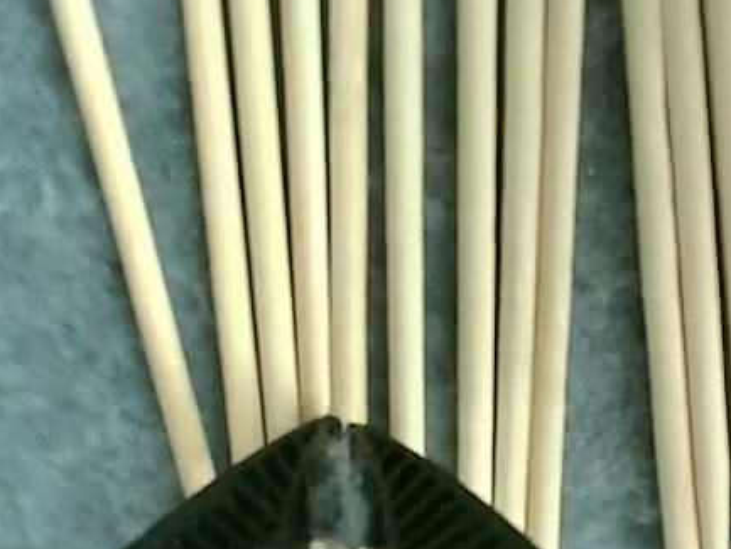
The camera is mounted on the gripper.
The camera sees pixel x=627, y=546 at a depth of 13 cm.
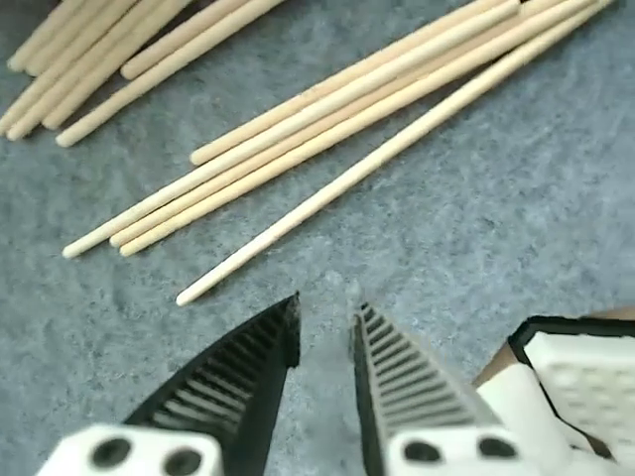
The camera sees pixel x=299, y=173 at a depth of 17 cm.
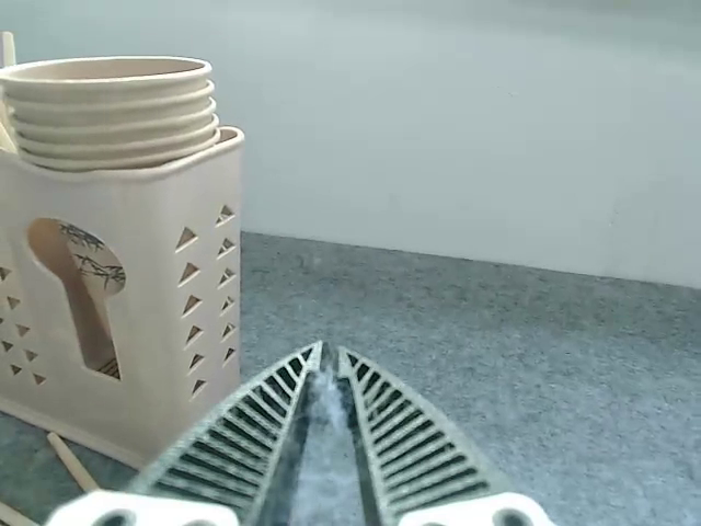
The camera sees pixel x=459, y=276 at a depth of 45 cm.
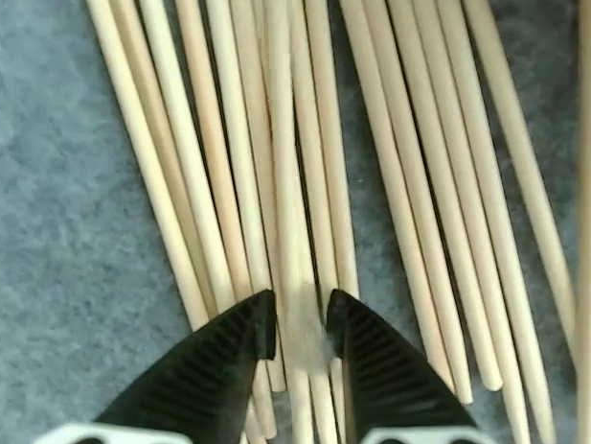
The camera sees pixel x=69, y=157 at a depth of 12 cm.
